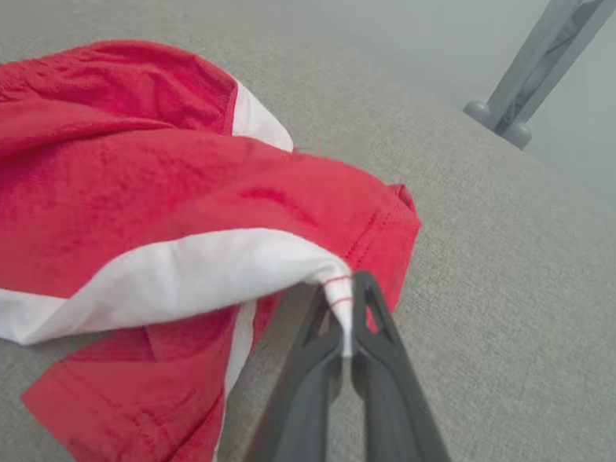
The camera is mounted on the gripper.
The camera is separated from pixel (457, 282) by 0.22 m.
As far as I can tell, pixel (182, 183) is 0.16 m from the camera.
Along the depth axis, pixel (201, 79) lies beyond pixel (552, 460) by 0.05 m.
